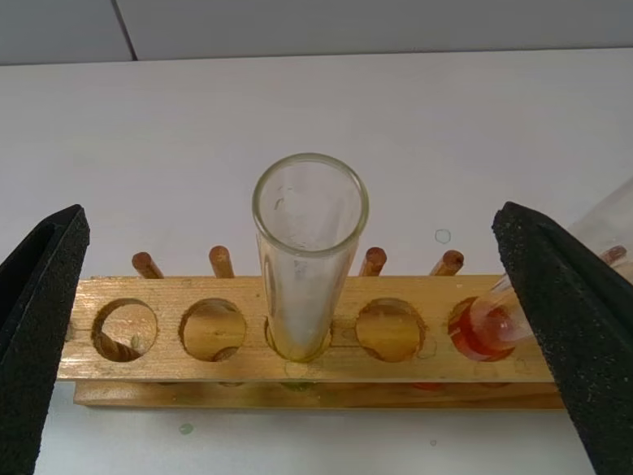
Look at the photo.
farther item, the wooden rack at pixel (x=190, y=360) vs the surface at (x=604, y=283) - the wooden rack at pixel (x=190, y=360)
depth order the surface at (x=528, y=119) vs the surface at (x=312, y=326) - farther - the surface at (x=528, y=119)
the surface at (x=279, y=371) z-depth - 17.4 centimetres
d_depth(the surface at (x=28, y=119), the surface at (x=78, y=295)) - 14.0 centimetres
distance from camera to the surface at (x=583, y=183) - 31.6 centimetres
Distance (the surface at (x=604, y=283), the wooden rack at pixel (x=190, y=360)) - 12.4 centimetres
